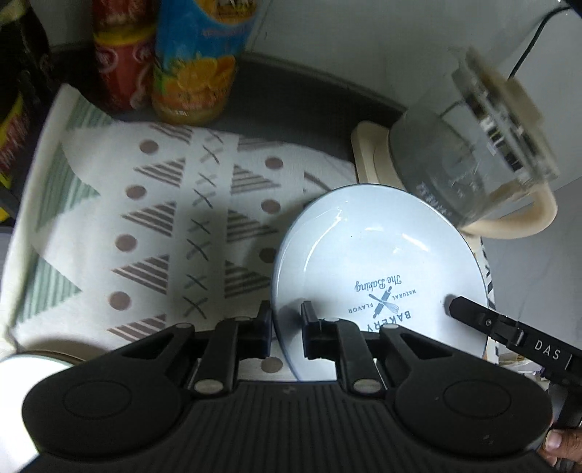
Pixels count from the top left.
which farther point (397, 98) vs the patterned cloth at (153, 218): point (397, 98)
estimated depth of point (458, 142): 188 mm
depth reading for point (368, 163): 288 mm
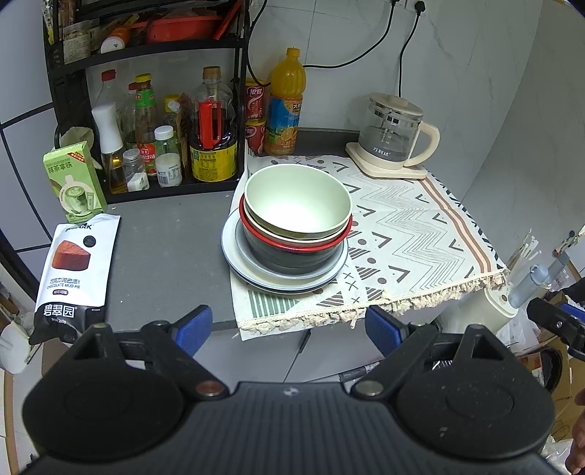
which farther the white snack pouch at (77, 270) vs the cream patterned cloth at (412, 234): the cream patterned cloth
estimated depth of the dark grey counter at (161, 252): 447 mm
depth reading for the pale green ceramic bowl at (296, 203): 442 mm
